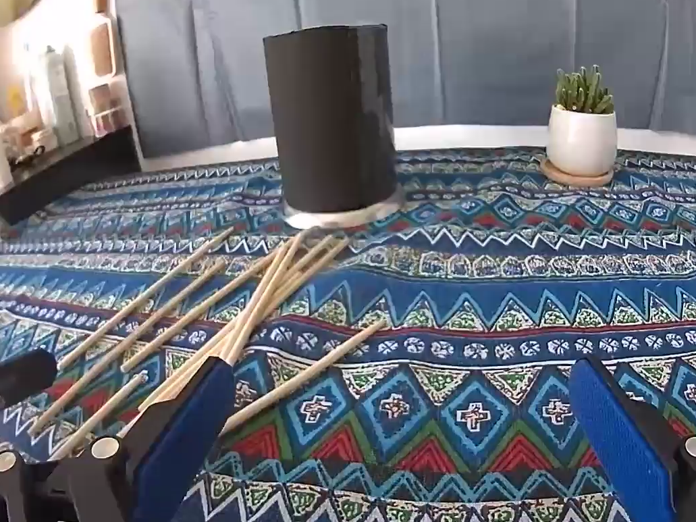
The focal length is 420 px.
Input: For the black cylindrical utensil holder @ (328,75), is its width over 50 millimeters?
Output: Yes
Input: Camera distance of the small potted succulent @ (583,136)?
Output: Approximately 373 millimeters
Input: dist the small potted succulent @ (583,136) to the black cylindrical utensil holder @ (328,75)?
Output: Approximately 251 millimeters
